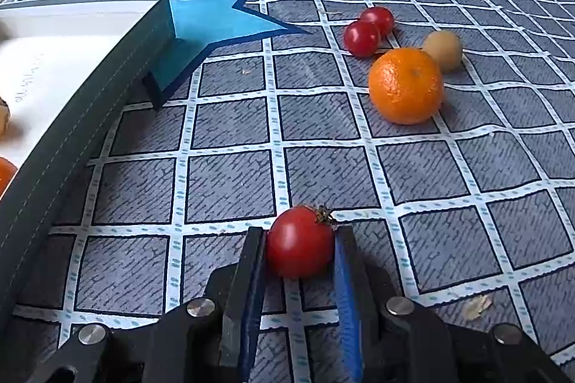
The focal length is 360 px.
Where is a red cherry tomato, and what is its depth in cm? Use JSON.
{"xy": [300, 242], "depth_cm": 10.9}
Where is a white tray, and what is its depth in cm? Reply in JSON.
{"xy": [31, 158], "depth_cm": 11.1}
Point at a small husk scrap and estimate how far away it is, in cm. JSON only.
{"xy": [476, 306], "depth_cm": 11.0}
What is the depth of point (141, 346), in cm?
6.9
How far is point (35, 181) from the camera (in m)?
0.115
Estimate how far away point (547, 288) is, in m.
0.112
